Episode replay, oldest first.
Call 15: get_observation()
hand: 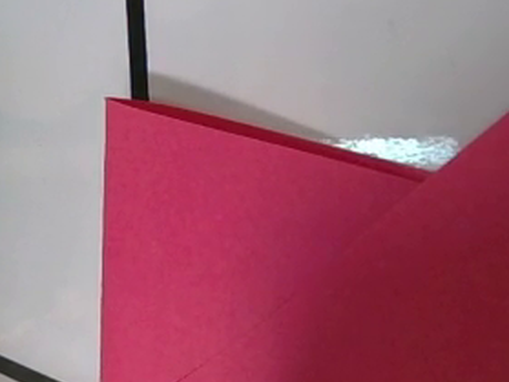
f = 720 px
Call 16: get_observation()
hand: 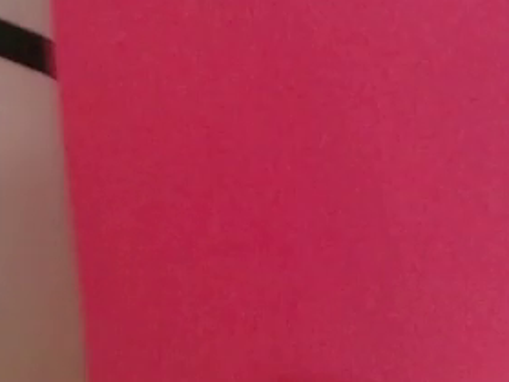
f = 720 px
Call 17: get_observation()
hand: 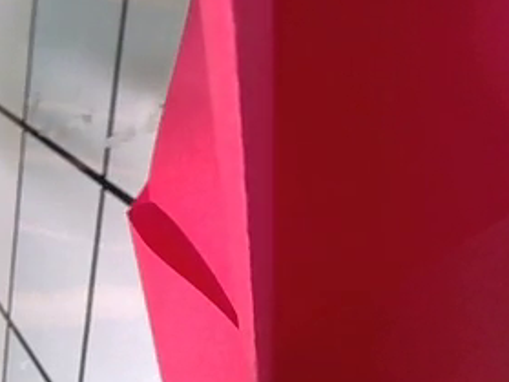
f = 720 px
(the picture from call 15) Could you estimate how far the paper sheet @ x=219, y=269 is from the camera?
Estimated at 90 mm.
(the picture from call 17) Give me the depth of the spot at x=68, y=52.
About 294 mm.
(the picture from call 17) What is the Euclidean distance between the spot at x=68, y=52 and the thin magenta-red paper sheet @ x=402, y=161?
About 226 mm, straight-line.
